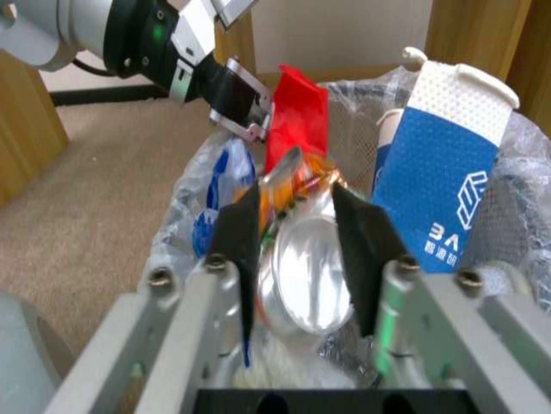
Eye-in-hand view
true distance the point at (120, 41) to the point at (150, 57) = 2.1 cm.
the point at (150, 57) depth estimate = 21.2 cm.
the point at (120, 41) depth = 20.1 cm.
